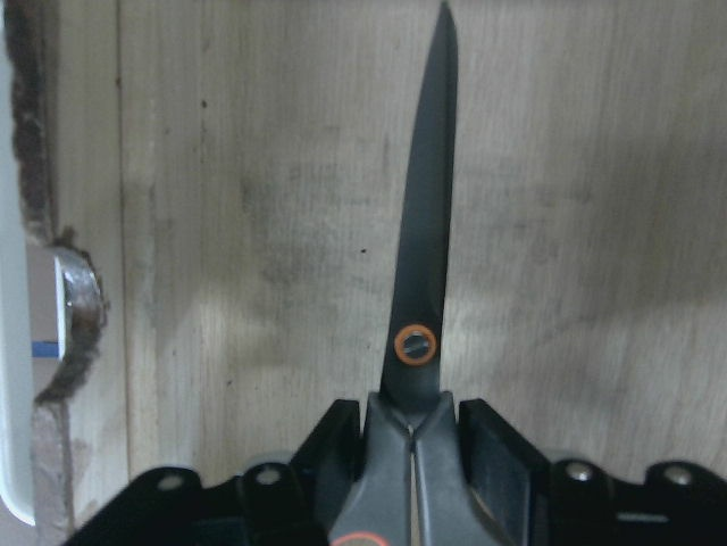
The z-distance from the camera to point (x=607, y=364) is 0.190 m.
Point (x=666, y=481) has a depth from the camera of 0.099 m.
Depth comparison of point (x=585, y=388) and point (x=683, y=493): the farther is point (x=585, y=388).
